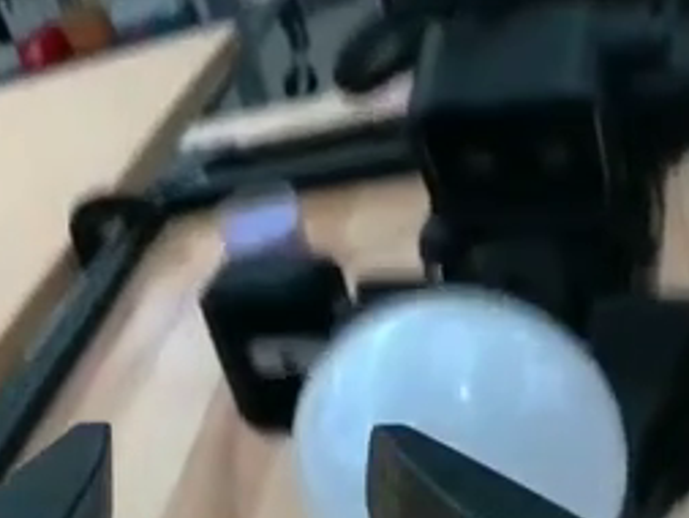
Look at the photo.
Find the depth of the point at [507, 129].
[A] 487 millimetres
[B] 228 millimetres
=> B
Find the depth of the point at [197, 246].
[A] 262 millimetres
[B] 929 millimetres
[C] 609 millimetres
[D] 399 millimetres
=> C
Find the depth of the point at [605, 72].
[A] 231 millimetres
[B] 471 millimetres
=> A
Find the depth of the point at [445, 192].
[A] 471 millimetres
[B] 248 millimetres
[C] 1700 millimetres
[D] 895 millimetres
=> B
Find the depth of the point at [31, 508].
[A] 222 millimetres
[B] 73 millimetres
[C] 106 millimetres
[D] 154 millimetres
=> B
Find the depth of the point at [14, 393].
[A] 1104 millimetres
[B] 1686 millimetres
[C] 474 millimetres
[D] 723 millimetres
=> C
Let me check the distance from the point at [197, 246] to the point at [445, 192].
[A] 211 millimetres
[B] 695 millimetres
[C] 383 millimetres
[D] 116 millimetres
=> C
